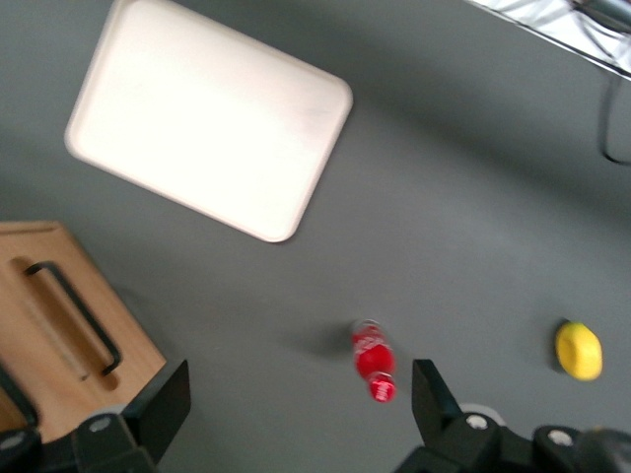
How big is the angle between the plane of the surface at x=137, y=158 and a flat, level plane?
1 degree
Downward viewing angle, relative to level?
85 degrees
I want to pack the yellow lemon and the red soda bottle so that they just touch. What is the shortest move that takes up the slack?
28.0 cm
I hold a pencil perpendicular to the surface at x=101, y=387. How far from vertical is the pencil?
89 degrees
